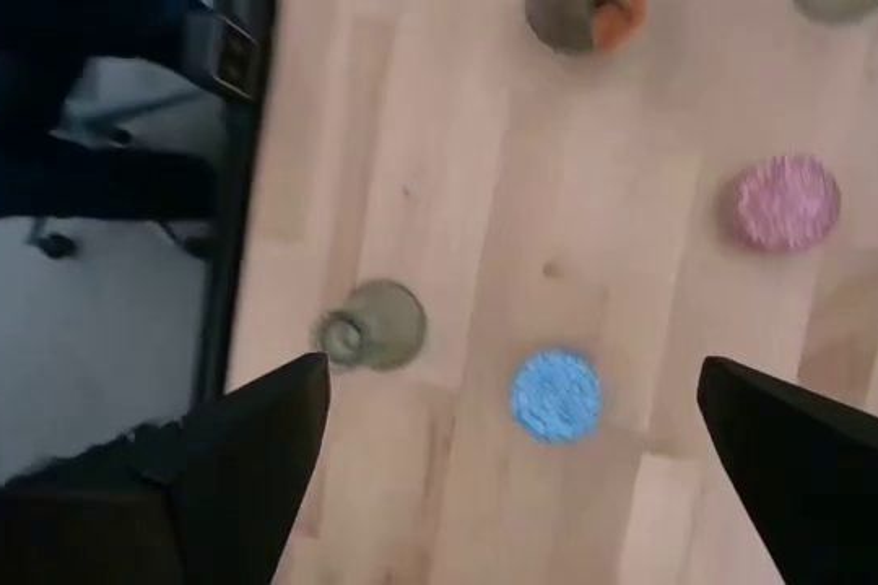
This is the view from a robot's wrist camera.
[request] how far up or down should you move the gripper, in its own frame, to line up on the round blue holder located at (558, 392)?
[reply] In the end effector's frame, the vertical correction needed to align with the round blue holder located at (558, 392) is 13.2 centimetres down.
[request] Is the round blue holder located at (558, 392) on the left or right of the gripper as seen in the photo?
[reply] With the gripper as reference, the round blue holder located at (558, 392) sits to the right.
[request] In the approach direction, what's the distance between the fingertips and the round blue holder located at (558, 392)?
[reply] The fingertips would draw level with the round blue holder located at (558, 392) after a forward move of 21.1 centimetres.
